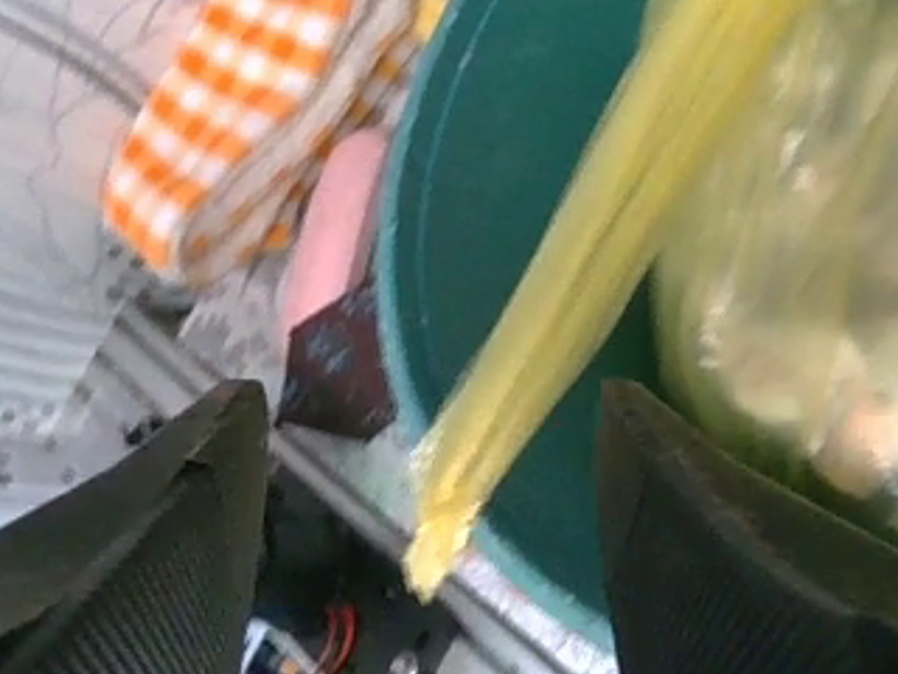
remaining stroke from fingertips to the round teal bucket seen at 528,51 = 169 mm
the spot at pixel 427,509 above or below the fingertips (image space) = below
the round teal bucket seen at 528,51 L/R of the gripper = right
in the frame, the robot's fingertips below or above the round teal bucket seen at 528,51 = below
